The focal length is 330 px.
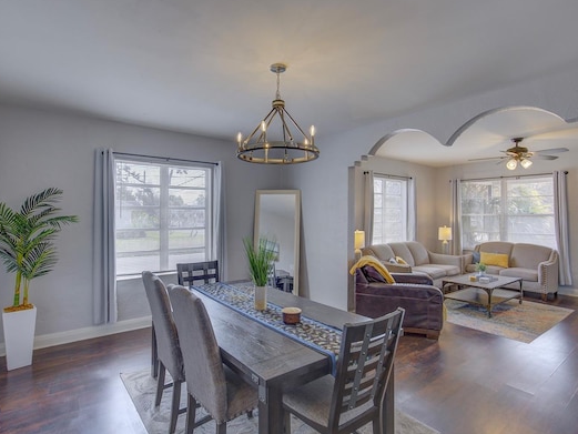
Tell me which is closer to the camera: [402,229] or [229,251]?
[229,251]

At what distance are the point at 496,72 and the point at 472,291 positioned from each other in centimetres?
397

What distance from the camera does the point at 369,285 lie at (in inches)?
159

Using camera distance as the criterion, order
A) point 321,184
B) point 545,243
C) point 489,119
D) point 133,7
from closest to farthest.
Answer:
point 133,7 < point 489,119 < point 321,184 < point 545,243

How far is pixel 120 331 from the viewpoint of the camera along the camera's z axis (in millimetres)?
3958

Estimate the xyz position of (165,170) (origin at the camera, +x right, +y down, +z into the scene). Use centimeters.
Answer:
(-167, -63, 437)

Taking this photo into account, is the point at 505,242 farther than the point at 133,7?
Yes

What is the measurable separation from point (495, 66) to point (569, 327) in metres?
3.66

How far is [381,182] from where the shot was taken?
683 cm

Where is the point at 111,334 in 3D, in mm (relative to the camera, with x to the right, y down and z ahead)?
(-2111, 1395, 3872)

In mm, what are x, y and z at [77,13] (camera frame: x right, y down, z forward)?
(-1195, -1144, 1802)

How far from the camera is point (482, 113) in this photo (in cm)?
302

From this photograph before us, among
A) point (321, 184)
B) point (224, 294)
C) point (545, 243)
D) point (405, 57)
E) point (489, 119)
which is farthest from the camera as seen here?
point (545, 243)

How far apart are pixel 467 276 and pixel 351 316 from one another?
4051 mm

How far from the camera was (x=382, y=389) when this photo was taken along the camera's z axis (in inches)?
69.5

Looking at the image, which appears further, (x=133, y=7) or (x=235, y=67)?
(x=235, y=67)

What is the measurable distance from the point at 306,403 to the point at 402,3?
2163mm

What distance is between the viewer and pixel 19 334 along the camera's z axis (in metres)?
3.00

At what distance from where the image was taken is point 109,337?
12.4ft

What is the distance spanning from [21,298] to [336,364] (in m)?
3.56

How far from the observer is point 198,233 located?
184 inches

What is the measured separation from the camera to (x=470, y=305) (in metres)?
5.10

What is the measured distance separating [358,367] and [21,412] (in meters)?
2.52
